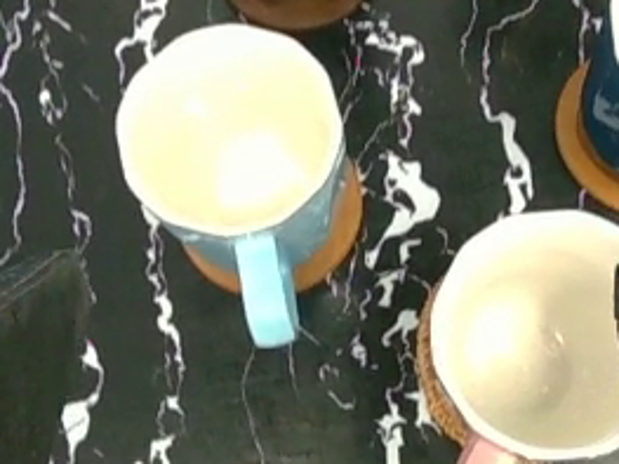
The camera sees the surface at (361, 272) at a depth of 438 millimeters.
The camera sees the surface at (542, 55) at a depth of 458 millimeters.
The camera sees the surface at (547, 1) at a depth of 466 millimeters.
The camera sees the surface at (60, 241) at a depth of 457 millimeters.
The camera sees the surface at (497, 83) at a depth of 457 millimeters.
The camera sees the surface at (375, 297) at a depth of 434 millimeters.
